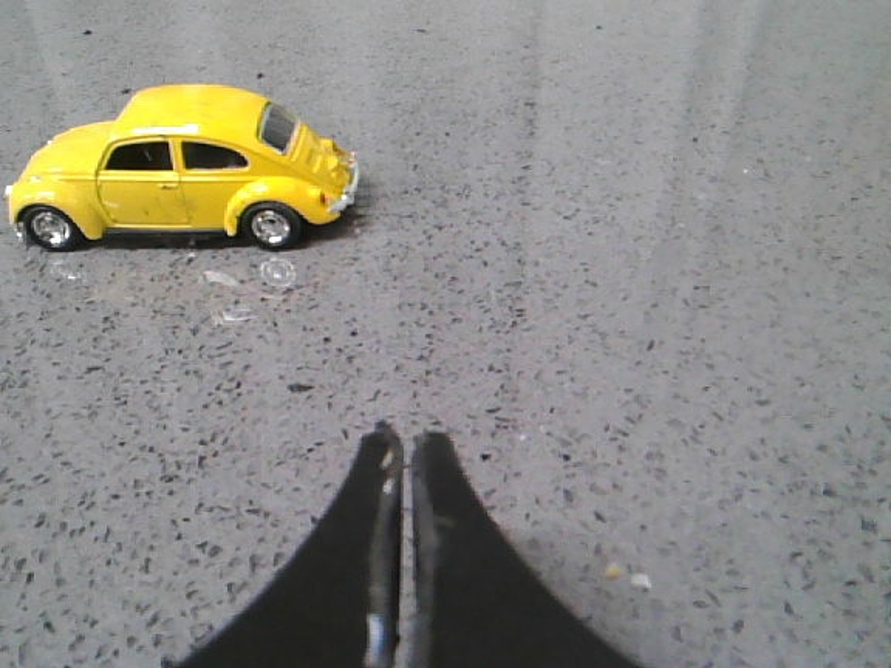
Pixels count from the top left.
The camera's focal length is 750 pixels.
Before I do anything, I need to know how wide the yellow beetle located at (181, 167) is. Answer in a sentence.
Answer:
I'd put it at 4.7 cm.
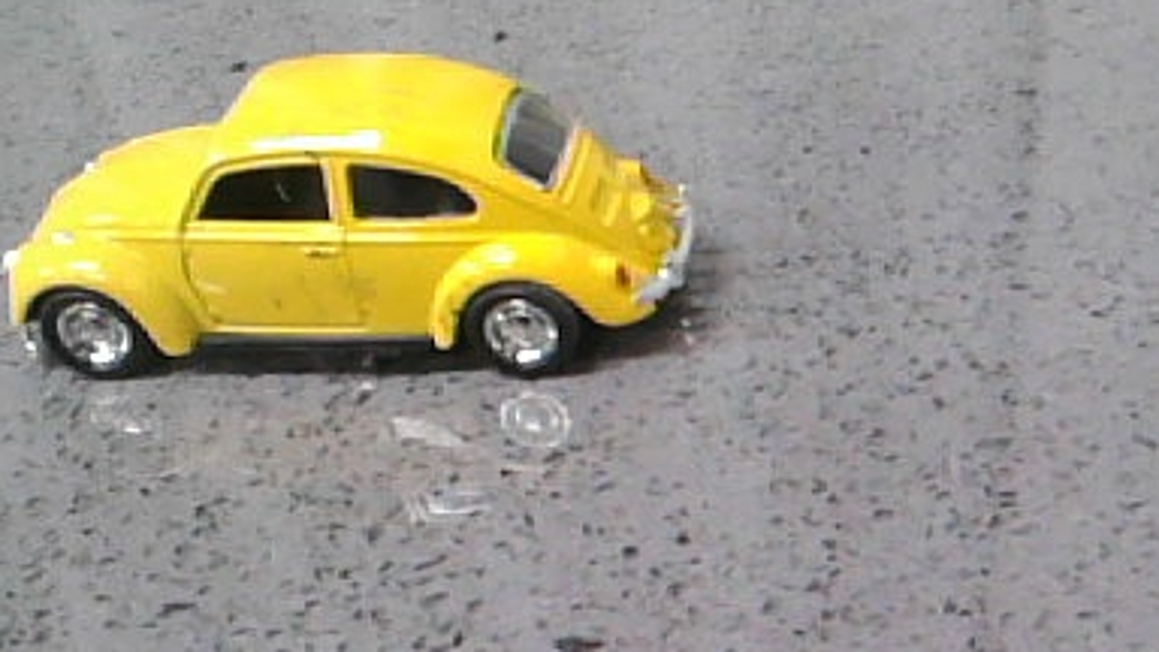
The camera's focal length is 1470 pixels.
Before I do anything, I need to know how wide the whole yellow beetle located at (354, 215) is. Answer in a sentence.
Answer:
I'd put it at 4.7 cm.
